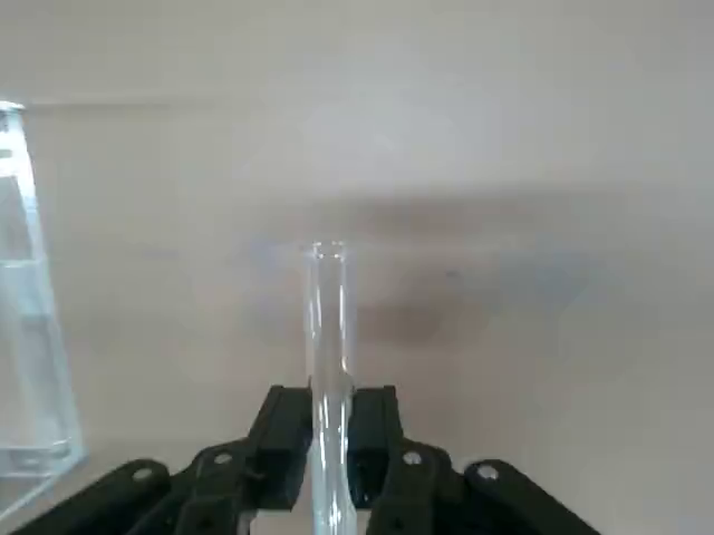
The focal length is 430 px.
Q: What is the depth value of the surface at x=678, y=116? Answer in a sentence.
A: The range from the camera to the surface at x=678, y=116 is 29.2 centimeters.
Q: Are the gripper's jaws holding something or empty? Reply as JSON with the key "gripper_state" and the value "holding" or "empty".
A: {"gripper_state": "holding"}
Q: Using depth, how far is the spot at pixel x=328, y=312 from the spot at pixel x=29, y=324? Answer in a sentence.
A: The real-world distance between the spot at pixel x=328, y=312 and the spot at pixel x=29, y=324 is approximately 27.1 centimeters.
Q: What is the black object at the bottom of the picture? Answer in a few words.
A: a robotic gripper
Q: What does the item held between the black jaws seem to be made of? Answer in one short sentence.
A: It seems to be made of clear glass or plastic.
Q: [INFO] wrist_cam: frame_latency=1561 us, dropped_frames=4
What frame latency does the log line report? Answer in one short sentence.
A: The frame latency is 1561 us.
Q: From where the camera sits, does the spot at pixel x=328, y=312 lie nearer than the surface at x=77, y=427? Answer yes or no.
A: yes
